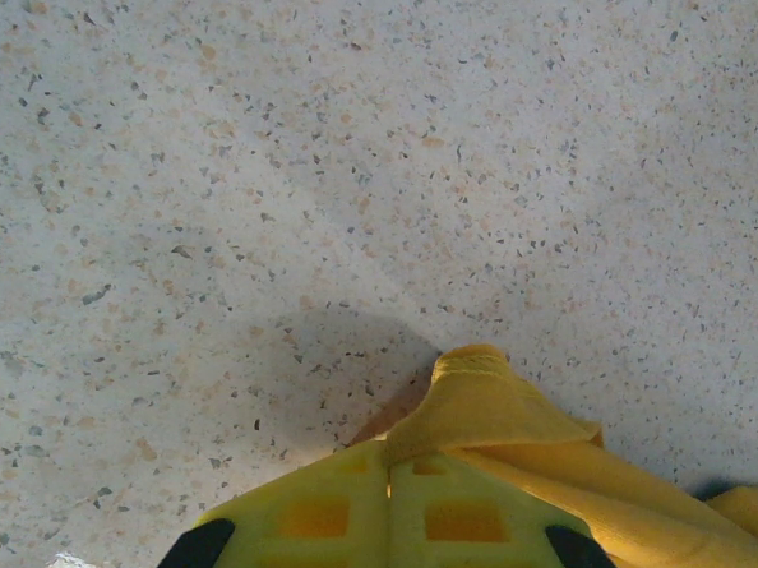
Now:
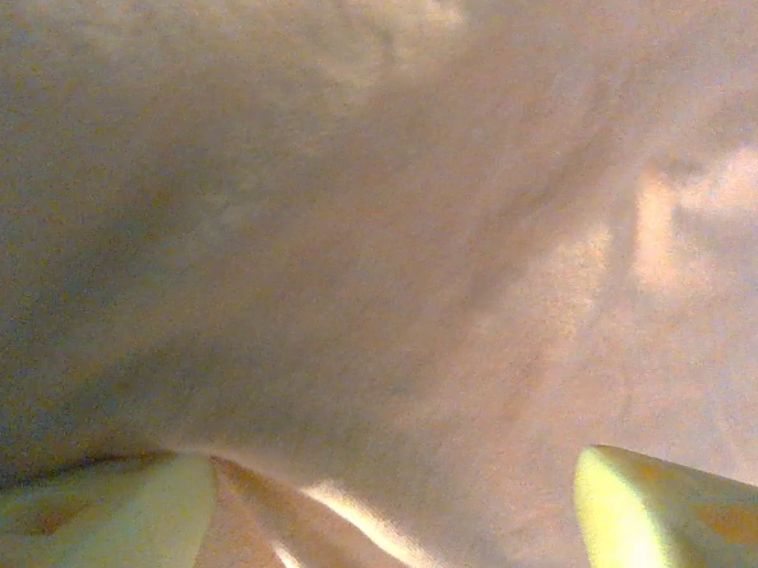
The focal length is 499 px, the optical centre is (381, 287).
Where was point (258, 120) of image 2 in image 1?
[444, 217]
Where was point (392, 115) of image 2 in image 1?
[504, 213]
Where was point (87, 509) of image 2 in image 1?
on the gripper
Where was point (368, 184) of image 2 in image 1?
[494, 247]
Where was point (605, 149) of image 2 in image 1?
[626, 229]
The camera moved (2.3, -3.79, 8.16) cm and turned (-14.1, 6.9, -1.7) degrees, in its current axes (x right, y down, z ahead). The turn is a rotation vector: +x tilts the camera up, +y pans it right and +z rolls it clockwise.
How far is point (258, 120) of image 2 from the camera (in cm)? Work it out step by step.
Match in image 1: (444, 217)
Lens distortion: small
Corrected for the turn = (444, 217) rotated by (14.1, -6.9, 1.7) degrees = (390, 87)
Disparity in x = 390 - 258 = 132 px
Pixels from centre = 390 - 381 = 9 px
Depth = (focal length * move right - pixels from centre * move ahead) / disparity = (499 * 2.3 - 9 * 8.16) / 132 = (1147.7 - 73.44) / 132 = 1074.26 / 132 = 8.1 cm
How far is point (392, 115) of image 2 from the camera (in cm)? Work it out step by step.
Match in image 1: (504, 213)
Lens distortion: small
Corrected for the turn = (504, 213) rotated by (14.1, -6.9, 1.7) degrees = (452, 86)
Disparity in x = 452 - 392 = 60 px
Pixels from centre = 452 - 381 = 71 px
Depth = (focal length * move right - pixels from centre * move ahead) / disparity = (499 * 2.3 - 71 * 8.16) / 60 = (1147.7 - 579.36) / 60 = 568.34 / 60 = 9.5 cm
